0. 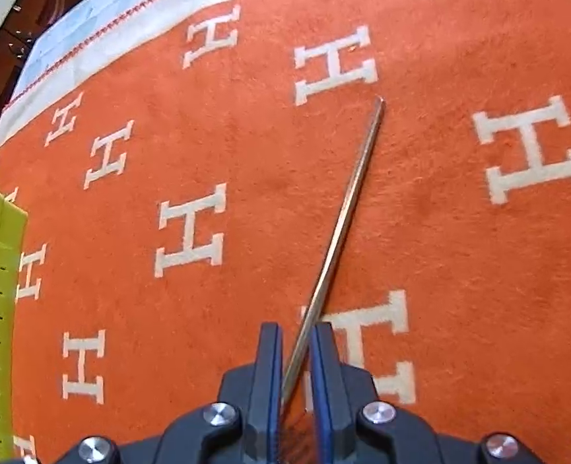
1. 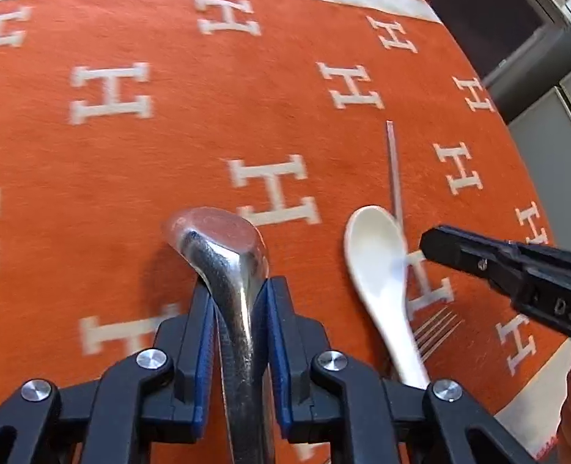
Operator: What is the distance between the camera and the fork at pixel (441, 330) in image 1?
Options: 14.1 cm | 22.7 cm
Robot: 22.7 cm
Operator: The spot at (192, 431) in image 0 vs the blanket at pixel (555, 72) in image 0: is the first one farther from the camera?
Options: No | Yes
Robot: No
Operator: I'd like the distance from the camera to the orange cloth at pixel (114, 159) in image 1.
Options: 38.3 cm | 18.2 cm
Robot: 18.2 cm
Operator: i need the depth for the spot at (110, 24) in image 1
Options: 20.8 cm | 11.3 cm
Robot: 20.8 cm
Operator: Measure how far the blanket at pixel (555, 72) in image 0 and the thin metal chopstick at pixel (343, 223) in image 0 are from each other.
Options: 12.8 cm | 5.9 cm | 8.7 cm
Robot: 12.8 cm
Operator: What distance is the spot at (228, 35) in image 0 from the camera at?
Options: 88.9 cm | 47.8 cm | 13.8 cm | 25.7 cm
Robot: 25.7 cm
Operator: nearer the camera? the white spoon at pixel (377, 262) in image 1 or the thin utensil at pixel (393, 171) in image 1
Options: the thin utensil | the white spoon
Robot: the white spoon
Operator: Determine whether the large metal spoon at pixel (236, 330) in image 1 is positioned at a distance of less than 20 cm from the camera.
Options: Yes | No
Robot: Yes
